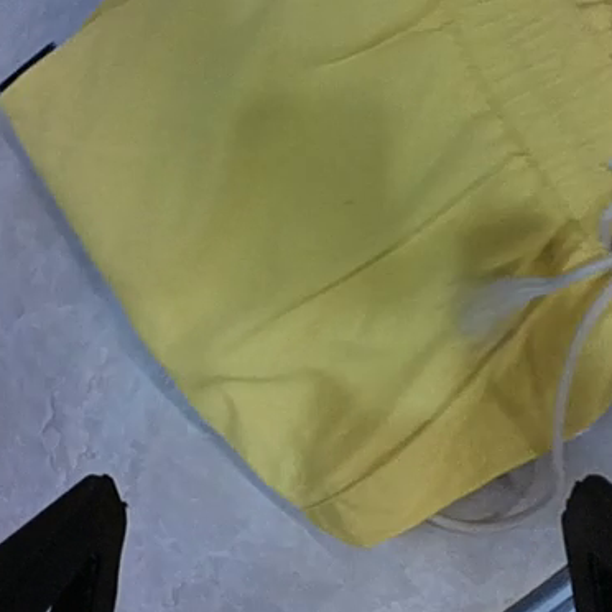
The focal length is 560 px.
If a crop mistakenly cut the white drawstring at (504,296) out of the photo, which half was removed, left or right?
right
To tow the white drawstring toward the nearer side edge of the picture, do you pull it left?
no
